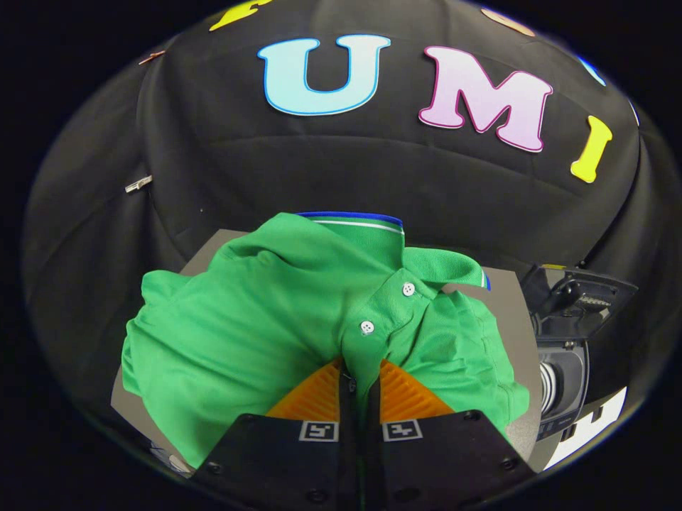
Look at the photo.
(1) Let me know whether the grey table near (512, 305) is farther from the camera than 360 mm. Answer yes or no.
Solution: No
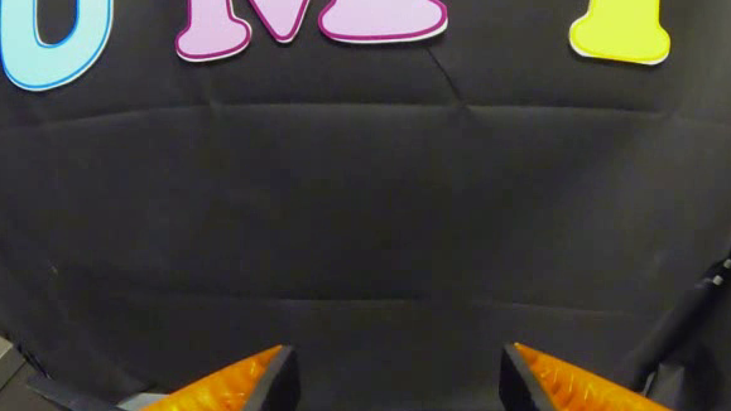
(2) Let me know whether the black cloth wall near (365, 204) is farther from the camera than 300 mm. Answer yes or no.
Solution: Yes
